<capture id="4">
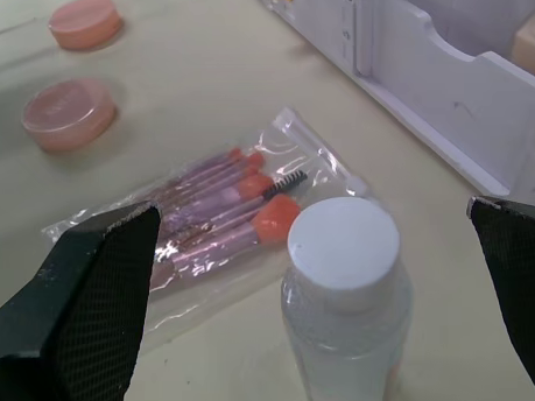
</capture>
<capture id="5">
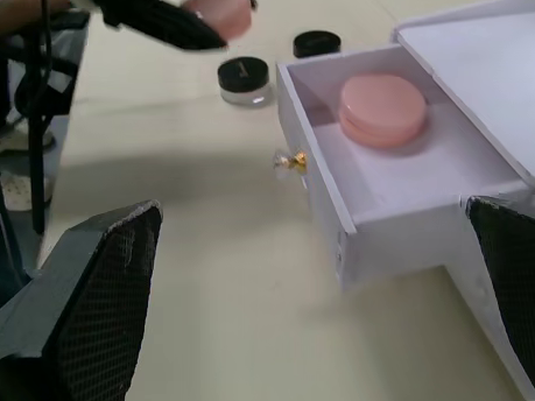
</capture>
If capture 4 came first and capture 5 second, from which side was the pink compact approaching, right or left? left
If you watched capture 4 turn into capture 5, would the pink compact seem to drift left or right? right
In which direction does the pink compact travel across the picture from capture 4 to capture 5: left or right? right
